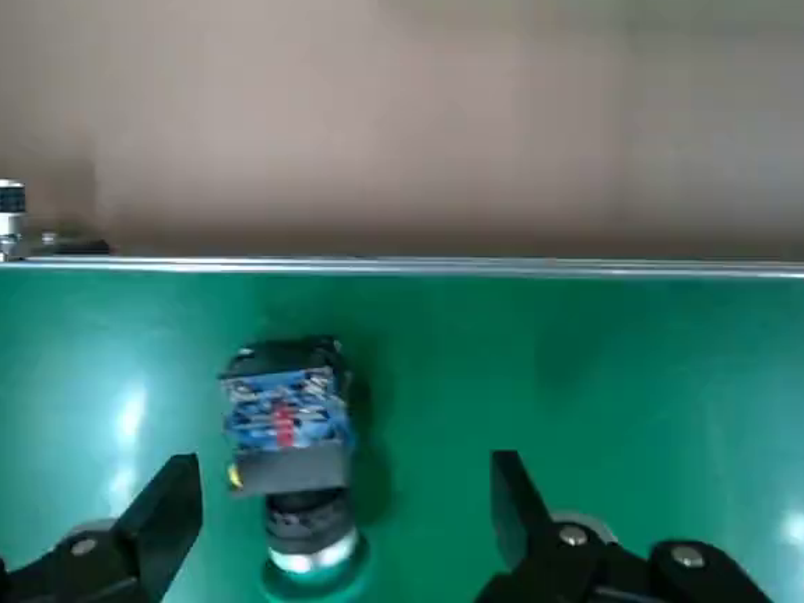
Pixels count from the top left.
remaining gripper advance to the green conveyor at (x=628, y=367)? (in cm) A rough figure will do. Tell me briefly. About 3 cm along the axis.
In this wrist-cam shot, should you move up or down to point straight at the green conveyor at (x=628, y=367)? Tell me briefly. I'd say up.
From the wrist camera, does the green conveyor at (x=628, y=367) show up left or right of the gripper? Tell me briefly. Right.
